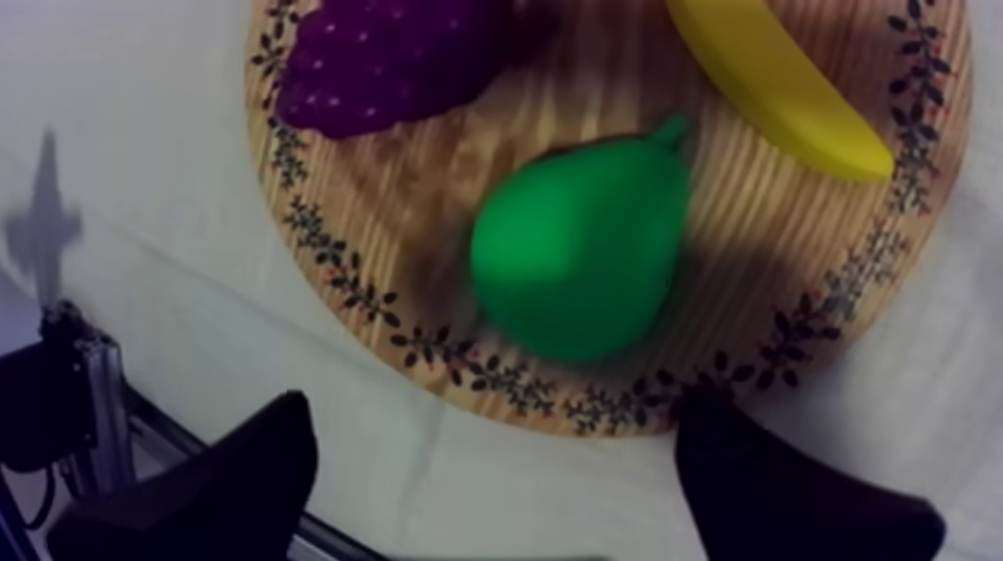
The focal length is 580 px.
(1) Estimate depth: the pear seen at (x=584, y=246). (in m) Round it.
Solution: 0.16 m.
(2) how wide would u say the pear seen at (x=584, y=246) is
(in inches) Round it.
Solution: 3 in.
